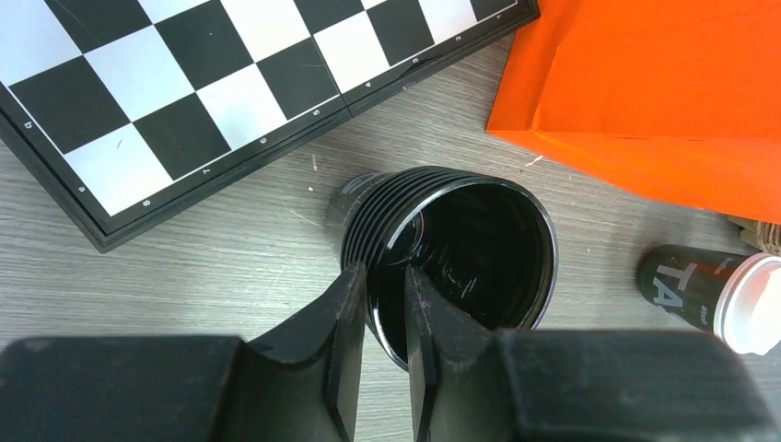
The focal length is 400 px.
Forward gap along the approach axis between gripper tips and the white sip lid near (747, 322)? 60 mm
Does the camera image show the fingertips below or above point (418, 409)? above
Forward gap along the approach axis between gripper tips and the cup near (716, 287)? 89 mm
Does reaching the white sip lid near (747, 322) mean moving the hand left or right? right
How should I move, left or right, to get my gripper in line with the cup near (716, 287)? right
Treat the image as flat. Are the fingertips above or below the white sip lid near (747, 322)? above
